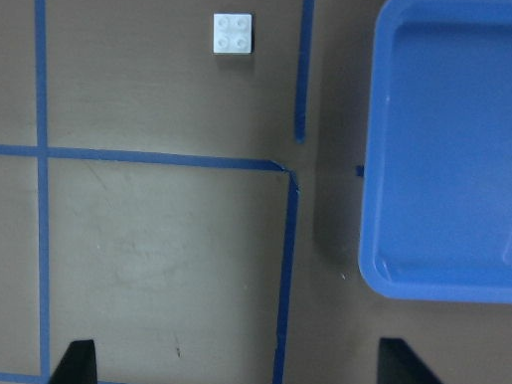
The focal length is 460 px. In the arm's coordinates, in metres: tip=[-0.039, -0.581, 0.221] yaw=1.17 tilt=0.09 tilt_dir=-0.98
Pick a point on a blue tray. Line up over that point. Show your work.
Blue tray: at (440, 238)
Where the gripper would land: (231, 197)
Error right in the picture ≈ 0.171 m
Error up in the picture ≈ -0.033 m
Picture right, in the arm's axes = (cos(yaw), sin(yaw)) = (cos(1.17), sin(1.17)) = (0.390, 0.921)
Picture up, in the arm's axes = (-sin(yaw), cos(yaw)) = (-0.921, 0.390)
Move = error right × picture right + error up × picture up = 0.171 × (0.390, 0.921) + (-0.033) × (-0.921, 0.390) = (0.097, 0.145) m
New position = tip + move = (-0.039, -0.581) + (0.097, 0.145) = (0.058, -0.436) m
Distance to move = √(0.097² + 0.145²) = 0.174 m
Lined up to begin with (within 0.02 m)? 0.174 ≥ 0.02, so no
